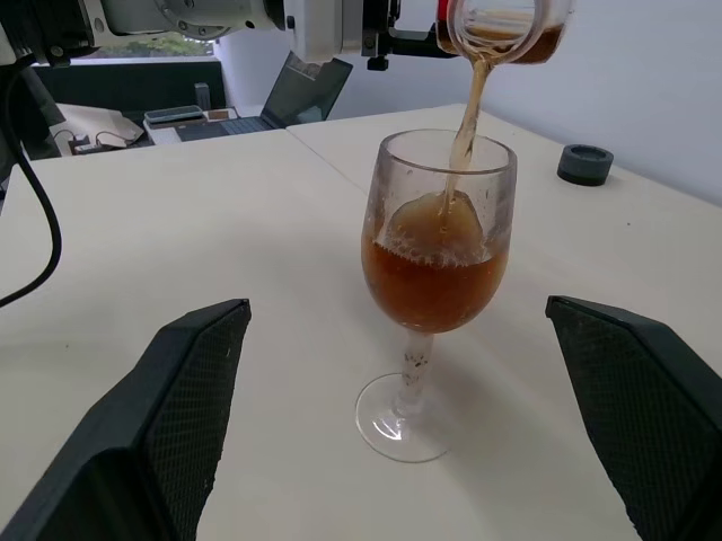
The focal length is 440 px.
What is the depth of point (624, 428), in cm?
7.5
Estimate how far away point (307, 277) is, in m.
0.398
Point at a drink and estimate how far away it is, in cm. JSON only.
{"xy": [432, 273], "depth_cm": 19.5}
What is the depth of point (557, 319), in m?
0.100
